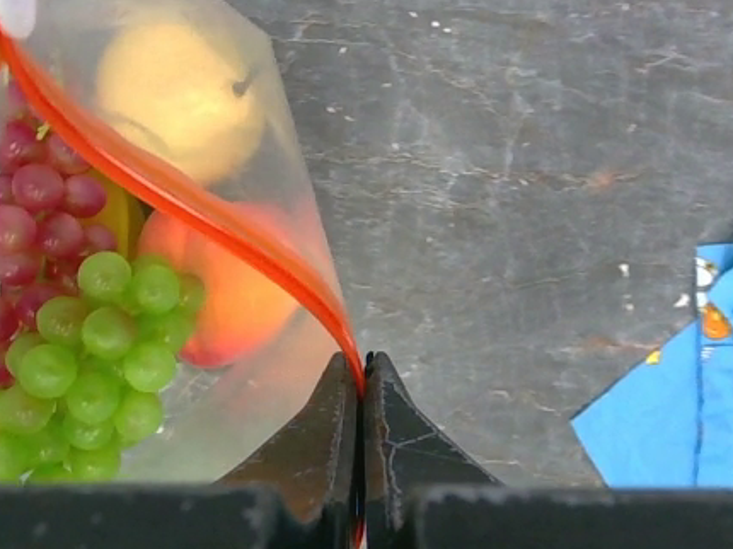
**What's the camera depth reading for pixel 432,202? No need to be exact.**
Roughly 15 in

**Ranking pixel 525,418 and pixel 549,512 by distance from the camera, which comes out farther?**
Pixel 525,418

**Depth estimate for pixel 542,336, please. No need to be exact.**
Roughly 16 in

**Find the depth of pixel 287,79. No need to be exact.**
Roughly 14 in

**What's the 3D distance pixel 287,79 to pixel 525,418? No need to be exact.**
Roughly 9 in

**Camera-to-pixel 723,33 range? No need to be exact.**
Roughly 16 in

**depth of pixel 583,16
No need to be exact.**
Roughly 15 in

